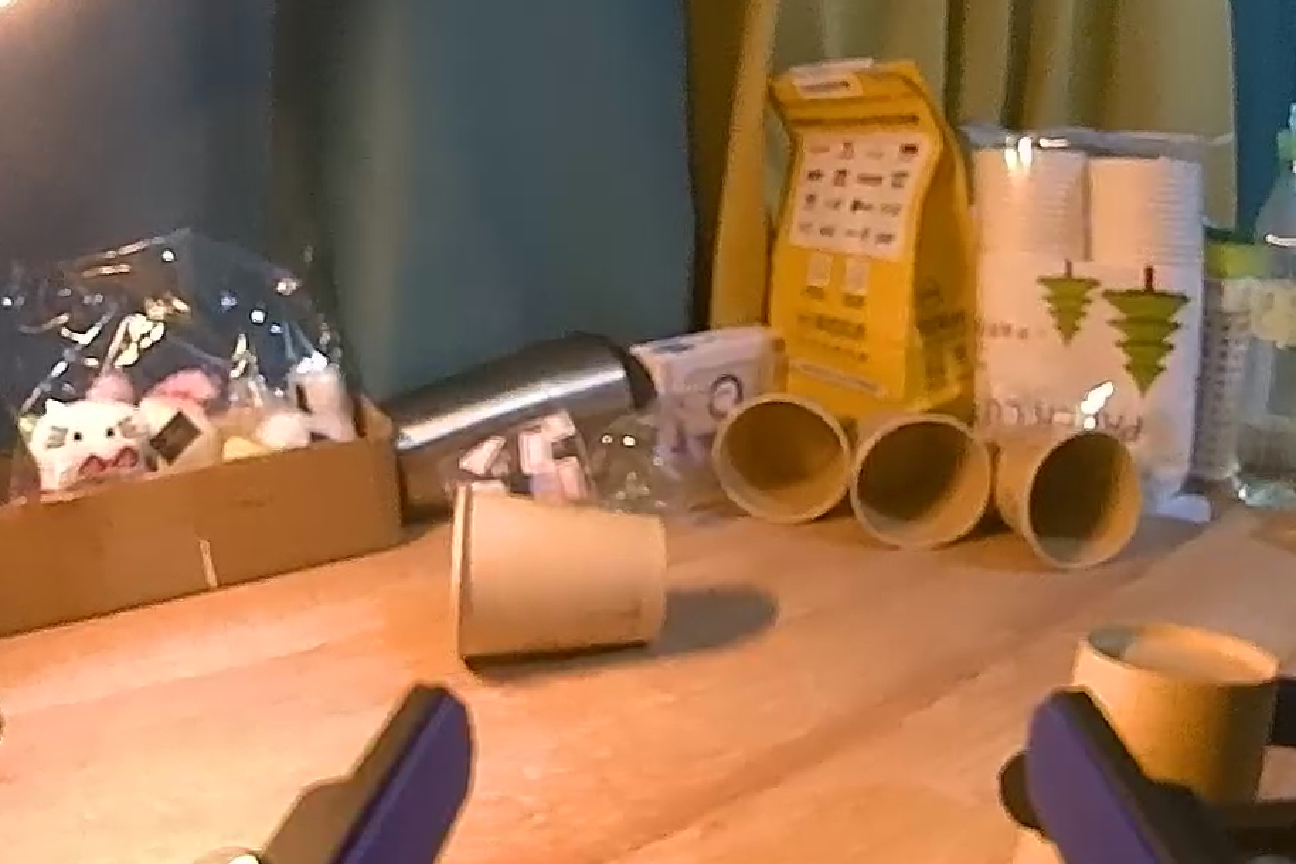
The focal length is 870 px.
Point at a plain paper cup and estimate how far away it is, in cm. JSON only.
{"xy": [540, 575], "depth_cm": 31.4}
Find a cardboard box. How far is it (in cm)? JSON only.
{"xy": [29, 563], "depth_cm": 31.3}
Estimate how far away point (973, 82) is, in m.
0.692
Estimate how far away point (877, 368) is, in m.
0.545
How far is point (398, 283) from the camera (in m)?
0.479
